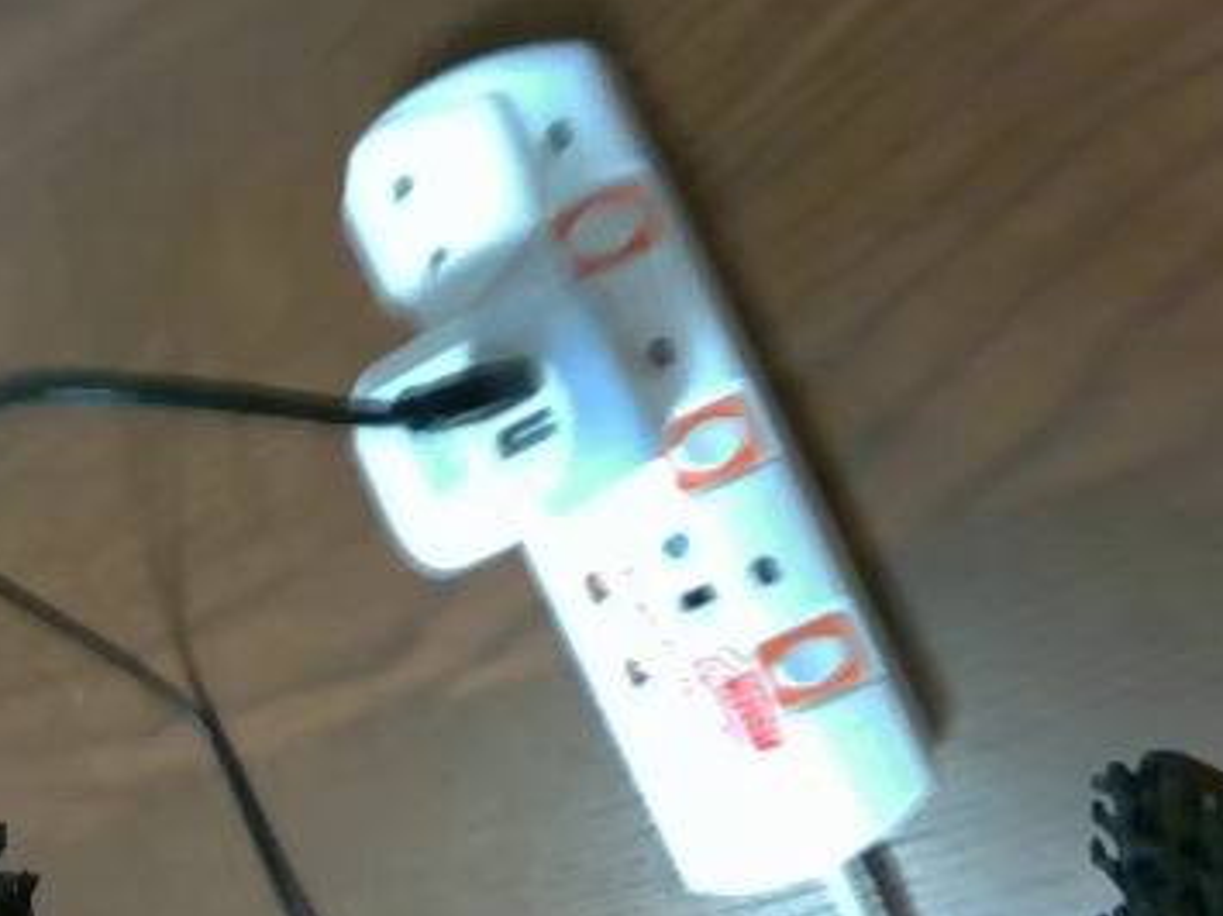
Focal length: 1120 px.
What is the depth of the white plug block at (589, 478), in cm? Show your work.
Real span ≈ 20.8 cm
Endpoints: (404, 102), (789, 884)
Span in pixels = √((789 − 404)² + (884 − 102)²) = 872 px
Depth = focal length × real span ÷ span in pixels = 1120 × 20.8 ÷ 872 = 26.7 cm
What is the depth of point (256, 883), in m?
0.372
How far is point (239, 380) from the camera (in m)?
0.338
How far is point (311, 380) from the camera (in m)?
0.327
